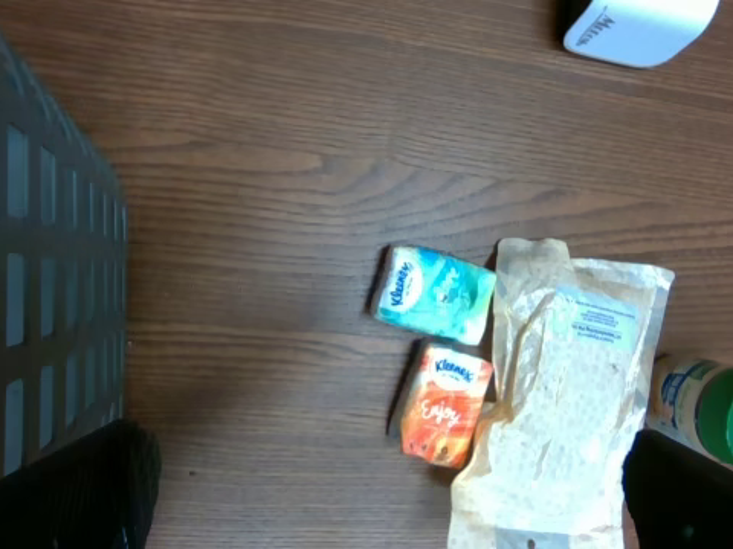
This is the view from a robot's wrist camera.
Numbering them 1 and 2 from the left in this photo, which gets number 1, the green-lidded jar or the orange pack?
the orange pack
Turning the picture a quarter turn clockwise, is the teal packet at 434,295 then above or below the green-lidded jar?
above
